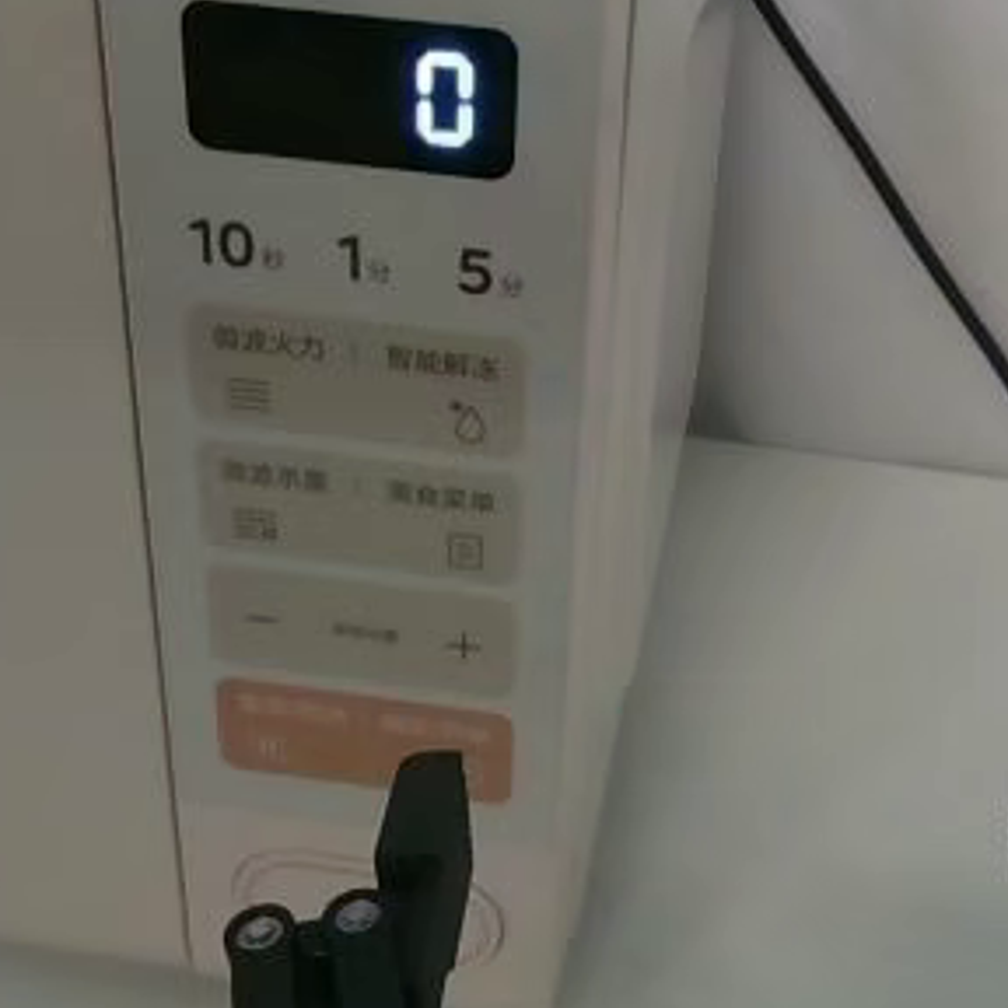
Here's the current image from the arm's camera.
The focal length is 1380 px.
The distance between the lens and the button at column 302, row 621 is twenty-six centimetres.
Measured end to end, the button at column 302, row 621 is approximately six centimetres.
